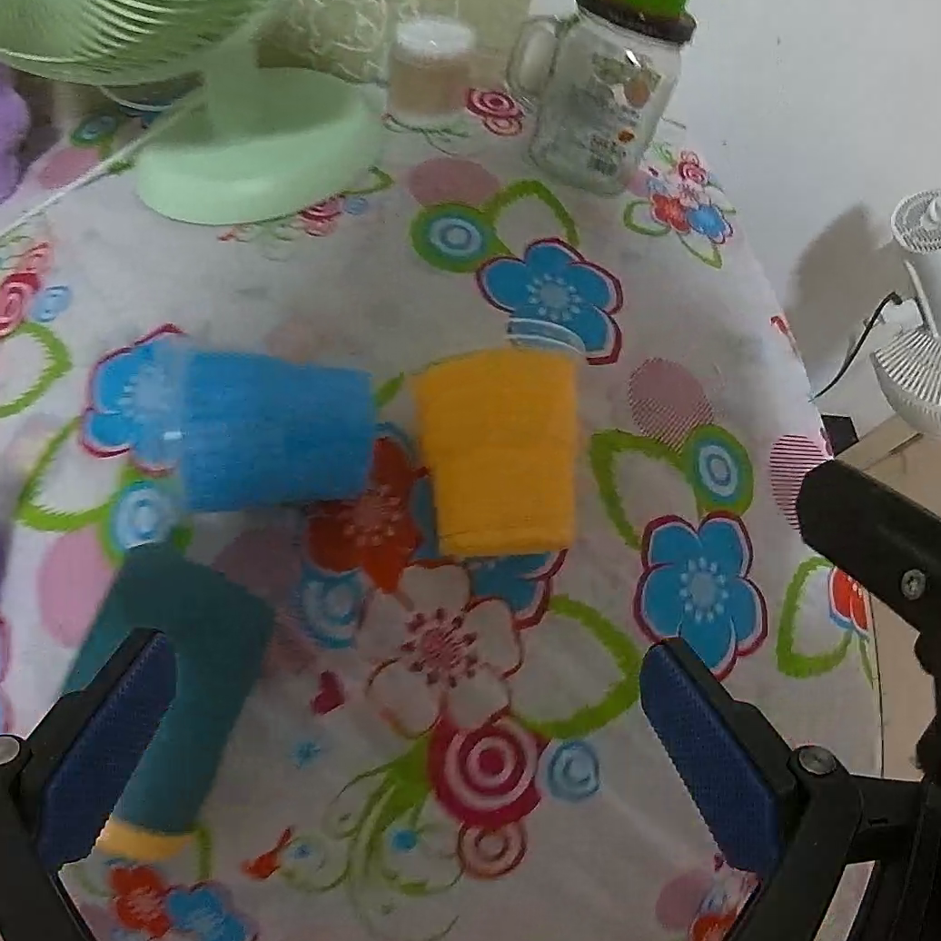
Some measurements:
### Is the yellow cup near x=494, y=451 too wide to grasp if the fingers open to 10cm?
(A) No (B) Yes
(A) No

### Is the yellow cup near x=494, y=451 a place that the small frosted cup near x=426, y=65 reaches by moving closer to the camera or farther from the camera?
(A) closer (B) farther
(A) closer

### For a robot that picked up the blue cup near x=267, y=430, which way would it carry it to reach the small frosted cup near x=426, y=65, left or right in the frame?
(A) right (B) left
(A) right

### To get to the yellow cup near x=494, y=451 in this view, which way must the blue cup near x=267, y=430 slide, left or right?
(A) left (B) right
(B) right

